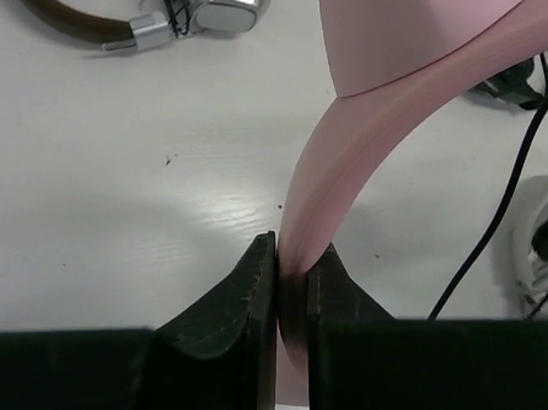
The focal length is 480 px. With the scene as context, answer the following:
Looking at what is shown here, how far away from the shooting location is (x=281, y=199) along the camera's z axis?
414mm

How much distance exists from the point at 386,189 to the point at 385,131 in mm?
368

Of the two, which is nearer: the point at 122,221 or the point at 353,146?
the point at 353,146

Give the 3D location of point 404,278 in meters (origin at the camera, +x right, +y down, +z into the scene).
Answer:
(0.124, 0.069, 0.449)

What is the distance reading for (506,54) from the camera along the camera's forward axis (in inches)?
3.27

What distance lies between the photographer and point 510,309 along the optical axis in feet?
1.61

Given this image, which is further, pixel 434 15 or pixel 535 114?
pixel 535 114

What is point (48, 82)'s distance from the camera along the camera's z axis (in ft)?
1.18

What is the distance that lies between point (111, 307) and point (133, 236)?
5.3cm

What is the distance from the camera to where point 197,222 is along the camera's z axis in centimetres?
38.7

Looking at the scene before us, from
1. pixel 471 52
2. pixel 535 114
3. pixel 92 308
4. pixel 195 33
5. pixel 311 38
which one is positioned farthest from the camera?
pixel 535 114

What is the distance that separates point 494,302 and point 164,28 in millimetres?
407

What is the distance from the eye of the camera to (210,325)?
82mm

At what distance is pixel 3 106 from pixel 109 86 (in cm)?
7.2

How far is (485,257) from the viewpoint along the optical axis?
48.8 centimetres

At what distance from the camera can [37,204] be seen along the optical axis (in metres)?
0.35

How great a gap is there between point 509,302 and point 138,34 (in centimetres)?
43.7

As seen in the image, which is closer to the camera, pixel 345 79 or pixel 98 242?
pixel 345 79

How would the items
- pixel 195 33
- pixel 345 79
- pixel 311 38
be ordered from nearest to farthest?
1. pixel 345 79
2. pixel 195 33
3. pixel 311 38

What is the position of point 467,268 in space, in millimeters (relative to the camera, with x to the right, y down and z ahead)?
(197, 65, 476)

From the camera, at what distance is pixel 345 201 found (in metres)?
0.11

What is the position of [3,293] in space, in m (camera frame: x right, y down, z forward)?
(-0.178, 0.059, 0.337)

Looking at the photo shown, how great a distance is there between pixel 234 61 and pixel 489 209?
30.6 centimetres
